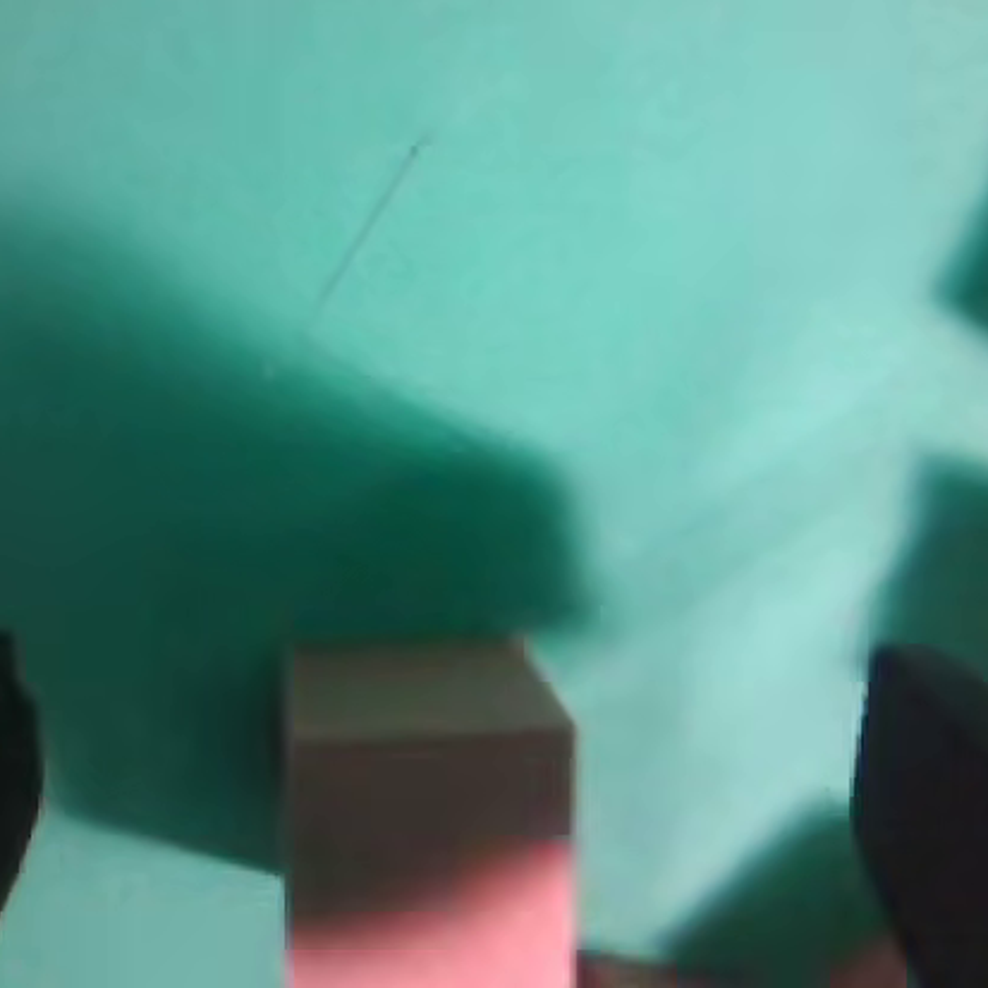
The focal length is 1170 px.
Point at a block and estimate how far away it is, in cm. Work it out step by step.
Pixel: (429, 802)
Edge pixels: (285, 814), (570, 814)
Apparent size = 570 - 285 = 285 px
Physical size ≈ 2.9 cm
Depth = focal length · physical size / apparent size = 1170 · 2.9 / 285 = 11.9 cm
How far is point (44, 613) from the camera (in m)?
0.14
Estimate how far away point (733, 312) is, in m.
0.15
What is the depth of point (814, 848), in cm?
16.2
